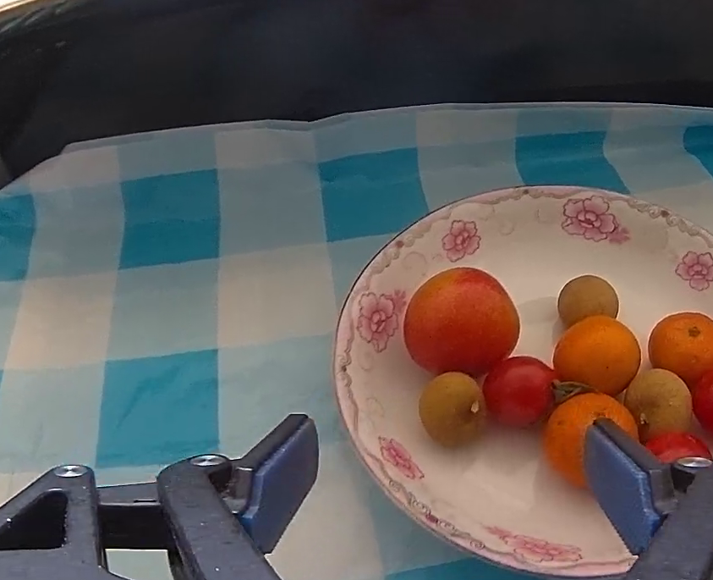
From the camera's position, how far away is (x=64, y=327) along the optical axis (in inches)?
11.56

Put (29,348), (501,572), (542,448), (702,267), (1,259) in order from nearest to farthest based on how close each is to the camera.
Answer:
(501,572) < (542,448) < (702,267) < (29,348) < (1,259)

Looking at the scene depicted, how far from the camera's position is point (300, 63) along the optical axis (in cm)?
30.6

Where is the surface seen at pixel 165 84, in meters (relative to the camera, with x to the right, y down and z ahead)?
(-0.103, -0.106, 0.309)

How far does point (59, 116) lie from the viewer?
315 mm

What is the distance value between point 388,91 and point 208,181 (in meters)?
0.109

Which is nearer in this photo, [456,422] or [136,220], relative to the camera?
[456,422]

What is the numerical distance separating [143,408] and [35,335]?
7.9 cm

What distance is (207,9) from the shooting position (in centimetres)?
27.9

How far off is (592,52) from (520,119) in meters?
0.055

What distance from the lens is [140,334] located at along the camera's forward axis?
0.290m

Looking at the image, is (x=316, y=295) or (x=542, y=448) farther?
(x=316, y=295)

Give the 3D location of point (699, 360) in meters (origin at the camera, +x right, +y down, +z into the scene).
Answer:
(0.129, 0.027, 0.215)

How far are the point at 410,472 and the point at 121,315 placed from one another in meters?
0.168

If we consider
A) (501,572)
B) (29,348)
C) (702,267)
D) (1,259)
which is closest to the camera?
(501,572)

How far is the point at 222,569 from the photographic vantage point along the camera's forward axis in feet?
0.238

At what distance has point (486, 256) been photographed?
286mm

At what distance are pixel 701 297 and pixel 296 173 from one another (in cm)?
21.7

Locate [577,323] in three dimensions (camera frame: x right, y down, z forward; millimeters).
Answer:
(85, 13, 233)

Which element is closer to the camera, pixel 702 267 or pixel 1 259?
pixel 702 267

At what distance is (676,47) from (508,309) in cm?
20.0

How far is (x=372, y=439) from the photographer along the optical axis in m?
0.213

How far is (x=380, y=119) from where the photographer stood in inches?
12.99
